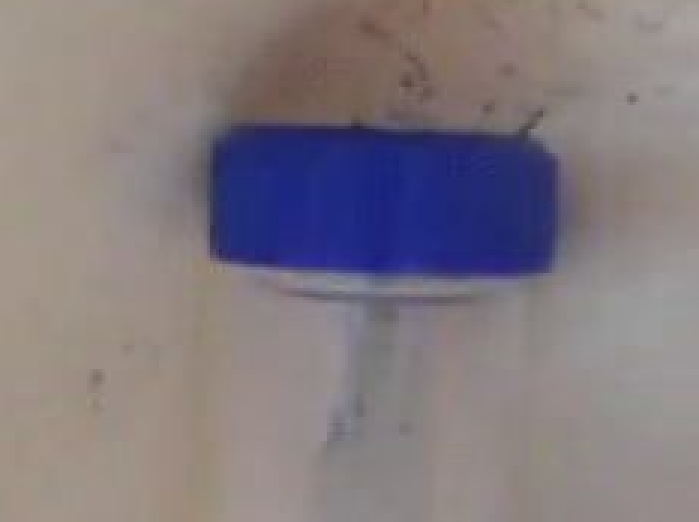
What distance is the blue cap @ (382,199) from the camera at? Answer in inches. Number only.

5.1

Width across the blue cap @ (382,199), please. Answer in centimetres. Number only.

1.2

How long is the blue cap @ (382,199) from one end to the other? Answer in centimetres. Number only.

3.3

